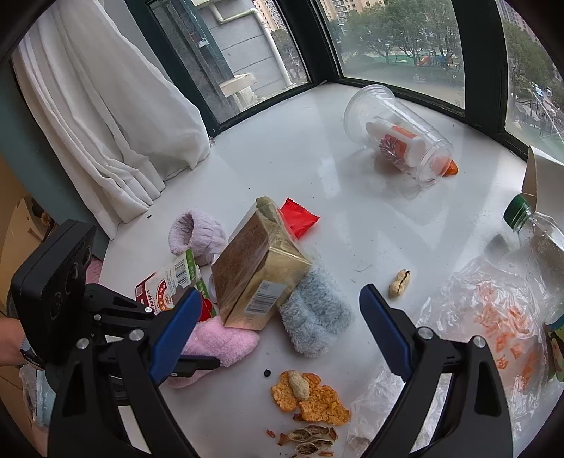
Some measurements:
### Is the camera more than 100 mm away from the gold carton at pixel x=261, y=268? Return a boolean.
true

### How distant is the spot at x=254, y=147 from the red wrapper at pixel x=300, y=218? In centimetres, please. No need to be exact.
approx. 25 cm

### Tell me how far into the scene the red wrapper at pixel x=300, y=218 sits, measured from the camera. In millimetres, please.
approx. 225 mm

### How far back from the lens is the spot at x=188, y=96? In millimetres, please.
approx. 458 mm

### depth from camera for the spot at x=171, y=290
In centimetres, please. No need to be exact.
approx. 22 cm

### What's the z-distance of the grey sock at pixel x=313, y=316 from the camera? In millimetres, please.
approx. 135 mm

